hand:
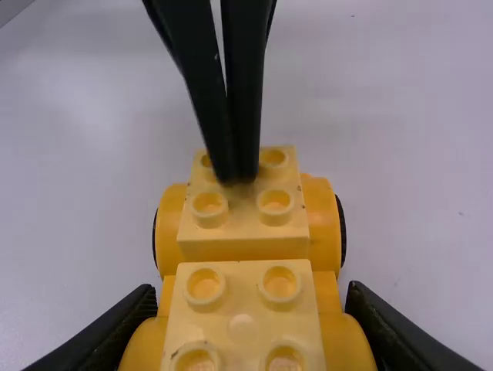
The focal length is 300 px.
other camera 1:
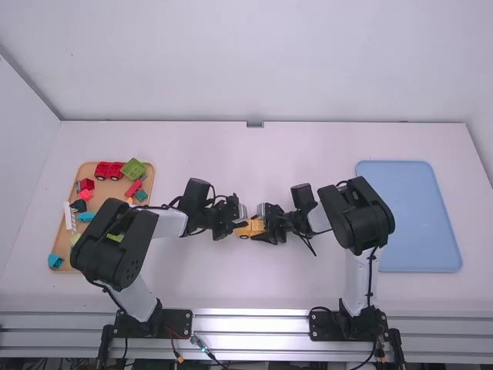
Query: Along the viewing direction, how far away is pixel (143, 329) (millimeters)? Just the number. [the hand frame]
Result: 68
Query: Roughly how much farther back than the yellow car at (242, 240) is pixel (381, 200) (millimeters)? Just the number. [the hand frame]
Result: 59
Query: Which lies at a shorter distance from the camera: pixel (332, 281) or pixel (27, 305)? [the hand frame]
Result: pixel (332, 281)
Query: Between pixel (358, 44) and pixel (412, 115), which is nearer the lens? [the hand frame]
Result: pixel (412, 115)
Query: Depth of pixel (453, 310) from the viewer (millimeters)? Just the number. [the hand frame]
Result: 99
